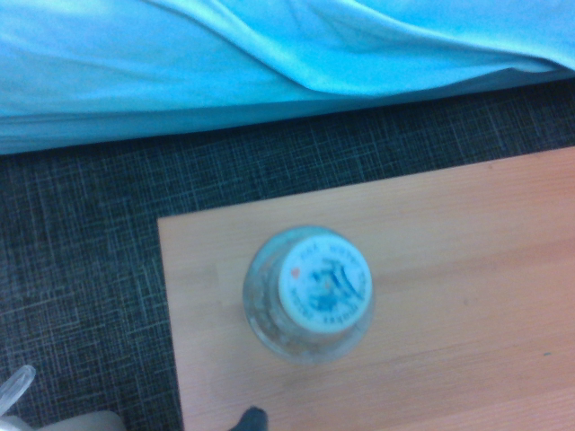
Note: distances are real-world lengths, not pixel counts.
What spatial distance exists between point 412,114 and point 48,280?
65.9 centimetres

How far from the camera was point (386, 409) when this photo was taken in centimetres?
38.5

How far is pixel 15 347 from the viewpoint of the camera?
835mm

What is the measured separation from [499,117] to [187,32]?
616mm

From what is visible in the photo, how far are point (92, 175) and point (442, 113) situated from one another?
60.1cm

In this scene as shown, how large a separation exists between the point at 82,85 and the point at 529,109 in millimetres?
741

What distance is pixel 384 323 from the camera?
15.64 inches

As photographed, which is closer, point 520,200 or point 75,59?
point 520,200

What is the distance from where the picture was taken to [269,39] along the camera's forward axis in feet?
1.866

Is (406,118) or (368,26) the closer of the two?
(368,26)

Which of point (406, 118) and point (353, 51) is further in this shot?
point (406, 118)

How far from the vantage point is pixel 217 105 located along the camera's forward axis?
65.6cm

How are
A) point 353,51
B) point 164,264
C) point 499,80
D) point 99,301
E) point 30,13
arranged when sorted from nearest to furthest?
point 164,264 → point 30,13 → point 353,51 → point 499,80 → point 99,301

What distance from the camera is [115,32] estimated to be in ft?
1.783

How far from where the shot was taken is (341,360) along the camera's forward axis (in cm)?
39.1

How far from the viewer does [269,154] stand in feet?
3.026

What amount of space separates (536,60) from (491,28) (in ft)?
0.348

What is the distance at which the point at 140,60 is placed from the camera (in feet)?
1.891

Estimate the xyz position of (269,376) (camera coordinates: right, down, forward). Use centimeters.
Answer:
(-1.2, 11.4, 38.6)

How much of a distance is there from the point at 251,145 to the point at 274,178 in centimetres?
6.9

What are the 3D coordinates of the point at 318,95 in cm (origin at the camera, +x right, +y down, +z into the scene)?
(3.9, -14.7, 66.5)

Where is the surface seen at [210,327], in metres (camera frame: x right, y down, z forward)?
(-0.054, 0.080, 0.392)

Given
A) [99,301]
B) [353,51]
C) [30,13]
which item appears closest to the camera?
[30,13]
